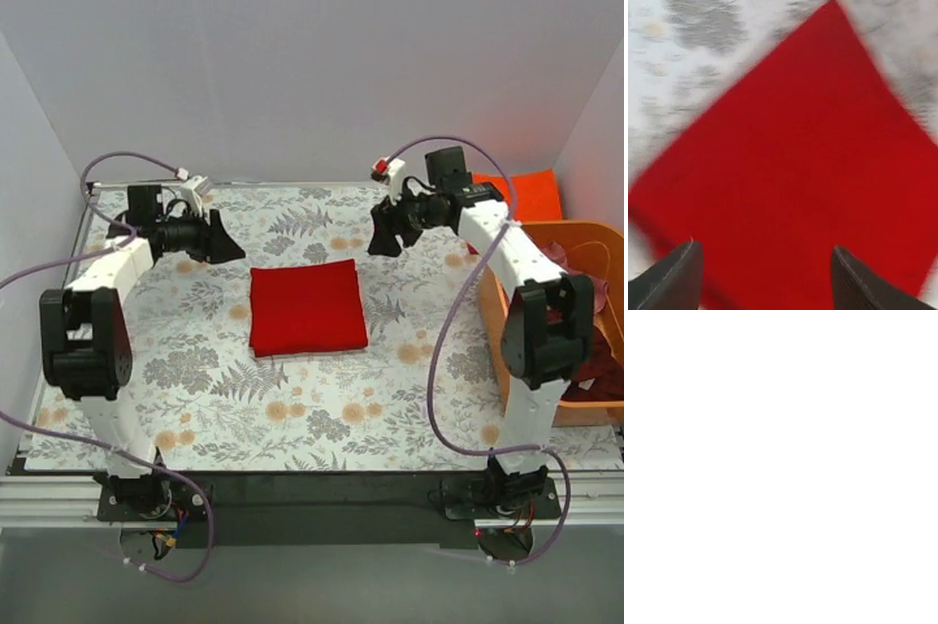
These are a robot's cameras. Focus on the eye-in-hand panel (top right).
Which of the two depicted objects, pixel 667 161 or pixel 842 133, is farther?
pixel 842 133

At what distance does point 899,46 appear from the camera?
17.09 inches

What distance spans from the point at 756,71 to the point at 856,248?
14.9 centimetres

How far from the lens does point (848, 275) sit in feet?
0.36

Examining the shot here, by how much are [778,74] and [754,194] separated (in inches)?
3.51

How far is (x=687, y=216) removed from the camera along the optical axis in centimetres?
26.8

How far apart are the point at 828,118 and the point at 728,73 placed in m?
0.08

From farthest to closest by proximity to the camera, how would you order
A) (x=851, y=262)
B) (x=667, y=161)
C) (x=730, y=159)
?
(x=730, y=159), (x=667, y=161), (x=851, y=262)

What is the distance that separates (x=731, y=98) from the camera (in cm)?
30.2

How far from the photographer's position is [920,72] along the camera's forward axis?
0.44 metres

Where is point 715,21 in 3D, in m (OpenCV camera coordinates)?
(-0.049, -0.094, 0.323)

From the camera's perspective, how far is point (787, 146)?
1.057ft

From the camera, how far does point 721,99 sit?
0.30m

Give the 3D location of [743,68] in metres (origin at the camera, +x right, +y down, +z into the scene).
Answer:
(-0.029, -0.062, 0.326)

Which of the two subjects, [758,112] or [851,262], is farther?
[758,112]

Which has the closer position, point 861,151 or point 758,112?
point 758,112

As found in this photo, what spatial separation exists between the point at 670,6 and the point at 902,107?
20.7 centimetres

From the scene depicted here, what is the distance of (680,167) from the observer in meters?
0.27

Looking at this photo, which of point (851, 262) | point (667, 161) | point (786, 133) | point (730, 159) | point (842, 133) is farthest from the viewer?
point (842, 133)

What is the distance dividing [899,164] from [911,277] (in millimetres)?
91

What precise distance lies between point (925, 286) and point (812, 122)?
15.6cm

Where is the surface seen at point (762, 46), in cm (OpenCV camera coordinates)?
(-1.6, -8.1, 34.1)

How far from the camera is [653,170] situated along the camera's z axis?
264 millimetres
